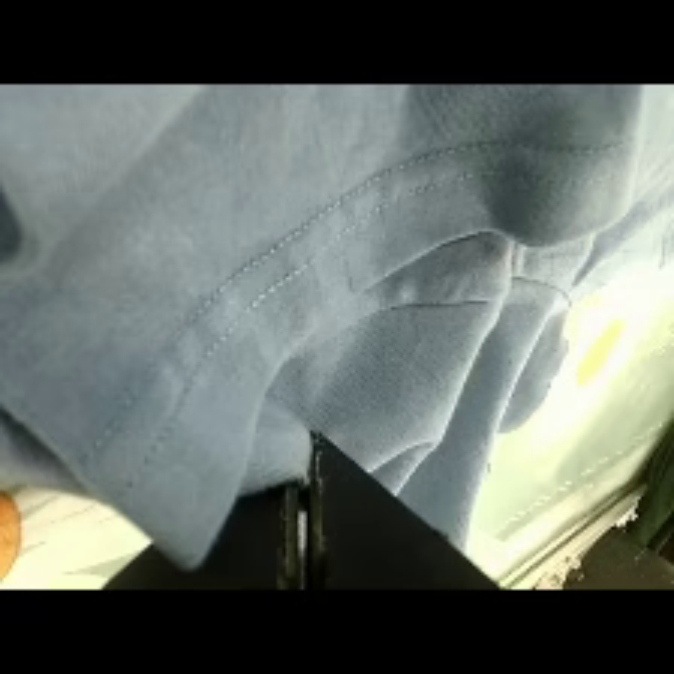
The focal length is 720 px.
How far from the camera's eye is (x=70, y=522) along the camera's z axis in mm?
150

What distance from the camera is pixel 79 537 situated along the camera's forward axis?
0.507 ft

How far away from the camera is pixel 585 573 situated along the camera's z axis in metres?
0.527
